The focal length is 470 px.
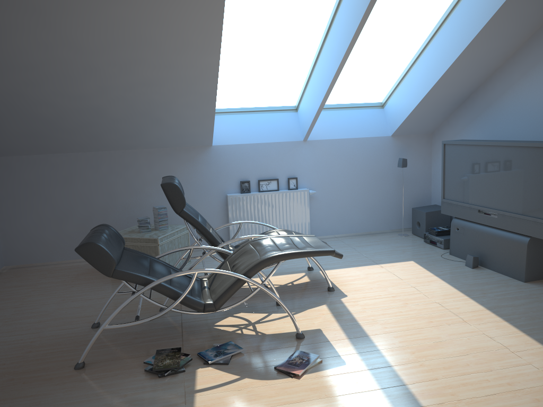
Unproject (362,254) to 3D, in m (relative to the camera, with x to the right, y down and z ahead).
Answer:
(1.20, 0.68, 6.22)

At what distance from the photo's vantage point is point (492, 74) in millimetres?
5822

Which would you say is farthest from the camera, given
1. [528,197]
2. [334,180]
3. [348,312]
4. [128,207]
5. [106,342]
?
[334,180]

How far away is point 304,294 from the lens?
4.84 meters

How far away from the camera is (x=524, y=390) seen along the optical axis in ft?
9.76

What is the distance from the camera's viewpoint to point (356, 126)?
714cm

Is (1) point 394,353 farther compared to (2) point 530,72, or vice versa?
(2) point 530,72

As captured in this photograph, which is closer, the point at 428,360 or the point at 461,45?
the point at 428,360

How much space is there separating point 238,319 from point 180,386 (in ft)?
3.74

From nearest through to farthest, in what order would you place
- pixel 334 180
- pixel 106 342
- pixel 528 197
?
pixel 106 342 < pixel 528 197 < pixel 334 180

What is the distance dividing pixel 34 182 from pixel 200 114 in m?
2.45

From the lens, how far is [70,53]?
4407 millimetres

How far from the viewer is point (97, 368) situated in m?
3.52

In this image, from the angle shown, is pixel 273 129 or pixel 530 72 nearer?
pixel 530 72

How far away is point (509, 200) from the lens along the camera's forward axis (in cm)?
506

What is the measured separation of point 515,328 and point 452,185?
2.46 metres

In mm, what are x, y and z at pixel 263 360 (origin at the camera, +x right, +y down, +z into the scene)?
(-62, 1175, 3526)

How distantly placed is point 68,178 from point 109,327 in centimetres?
342

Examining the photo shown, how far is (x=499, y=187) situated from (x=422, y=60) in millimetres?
2000

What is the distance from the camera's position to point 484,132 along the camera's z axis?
19.9ft

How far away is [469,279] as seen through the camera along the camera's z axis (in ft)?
16.7

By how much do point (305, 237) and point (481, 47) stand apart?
9.88ft

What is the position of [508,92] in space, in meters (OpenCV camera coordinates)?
(2.81, -1.32, 5.58)
